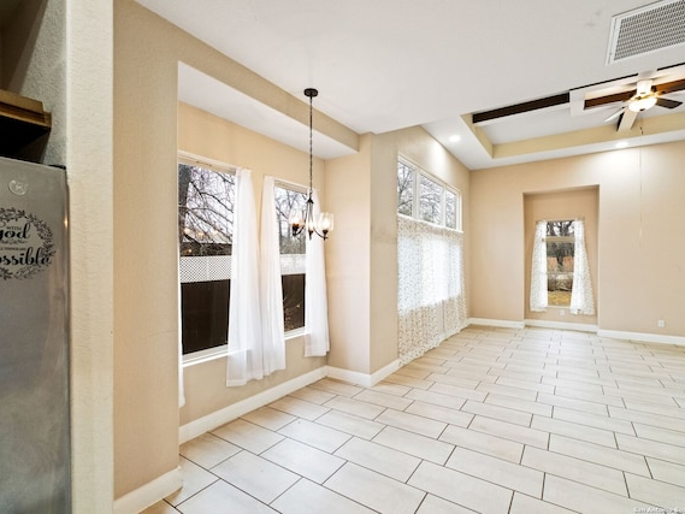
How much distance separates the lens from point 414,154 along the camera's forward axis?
4822 millimetres

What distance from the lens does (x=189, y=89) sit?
2.48 meters

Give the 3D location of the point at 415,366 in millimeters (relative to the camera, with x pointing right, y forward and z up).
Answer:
(1011, 4453, -1495)

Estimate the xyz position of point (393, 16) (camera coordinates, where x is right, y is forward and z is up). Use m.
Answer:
(0.32, 2.04, 1.50)

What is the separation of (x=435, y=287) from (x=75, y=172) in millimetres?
4937

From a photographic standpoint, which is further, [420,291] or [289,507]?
[420,291]

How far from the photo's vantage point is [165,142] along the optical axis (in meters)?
2.13

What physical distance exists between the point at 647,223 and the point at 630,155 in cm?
125

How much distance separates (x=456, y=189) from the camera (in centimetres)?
647

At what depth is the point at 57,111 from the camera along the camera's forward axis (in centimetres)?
120

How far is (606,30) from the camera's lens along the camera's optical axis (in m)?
2.13

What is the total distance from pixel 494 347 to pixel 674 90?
401cm

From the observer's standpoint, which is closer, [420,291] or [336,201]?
[336,201]

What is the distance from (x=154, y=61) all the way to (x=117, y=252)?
119cm

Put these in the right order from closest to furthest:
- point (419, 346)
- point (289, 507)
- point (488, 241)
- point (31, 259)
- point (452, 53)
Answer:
point (31, 259), point (289, 507), point (452, 53), point (419, 346), point (488, 241)

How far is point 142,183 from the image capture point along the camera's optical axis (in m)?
2.02

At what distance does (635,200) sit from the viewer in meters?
5.72

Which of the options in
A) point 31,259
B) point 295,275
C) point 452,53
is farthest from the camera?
point 295,275

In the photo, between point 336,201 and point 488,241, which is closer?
point 336,201

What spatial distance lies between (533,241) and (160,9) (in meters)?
7.36

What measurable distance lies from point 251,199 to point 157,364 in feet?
5.18

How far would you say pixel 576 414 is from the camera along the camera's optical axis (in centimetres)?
303

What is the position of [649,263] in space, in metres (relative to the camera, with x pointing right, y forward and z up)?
(5.41, 5.62, -0.10)
